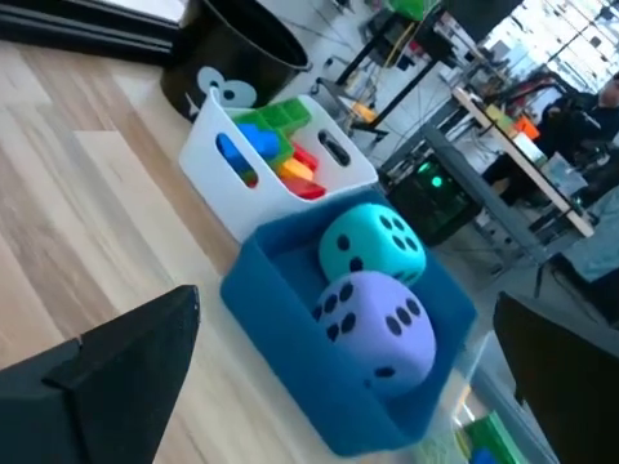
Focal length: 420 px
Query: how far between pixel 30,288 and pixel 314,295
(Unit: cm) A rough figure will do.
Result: 24 cm
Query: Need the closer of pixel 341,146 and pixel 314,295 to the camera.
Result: pixel 314,295
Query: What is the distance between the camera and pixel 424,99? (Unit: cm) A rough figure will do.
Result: 360 cm
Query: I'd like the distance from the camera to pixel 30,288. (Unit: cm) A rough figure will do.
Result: 25 cm
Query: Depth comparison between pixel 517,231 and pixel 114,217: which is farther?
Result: pixel 517,231
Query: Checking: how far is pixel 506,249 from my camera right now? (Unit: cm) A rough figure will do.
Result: 329 cm
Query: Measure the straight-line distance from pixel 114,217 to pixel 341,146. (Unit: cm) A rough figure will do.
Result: 29 cm
